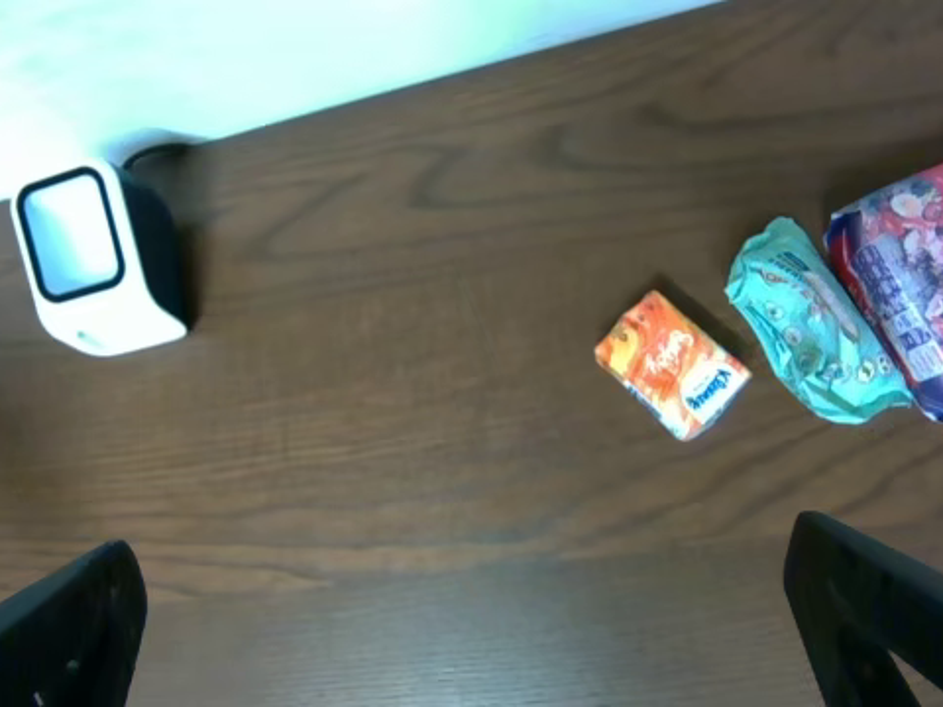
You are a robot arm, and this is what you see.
the small orange packet longest visible dimension	7.6 cm
the small orange packet aperture needed	5.2 cm
camera-to-small orange packet distance	36.1 cm
dist the small orange packet @ [672, 364] to the crumpled teal pouch @ [808, 323]	7.5 cm
